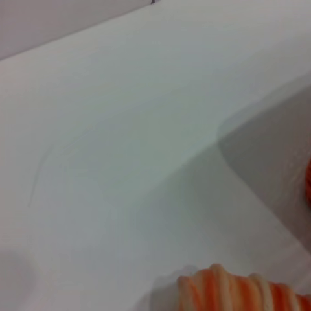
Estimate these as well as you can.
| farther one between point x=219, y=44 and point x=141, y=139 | point x=219, y=44 |
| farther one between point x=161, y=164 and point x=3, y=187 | point x=161, y=164 |
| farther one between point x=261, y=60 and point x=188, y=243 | point x=261, y=60 |
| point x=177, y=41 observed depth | 0.352 m |
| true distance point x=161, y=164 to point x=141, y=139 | 0.024 m |
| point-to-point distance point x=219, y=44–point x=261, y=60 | 0.042 m |
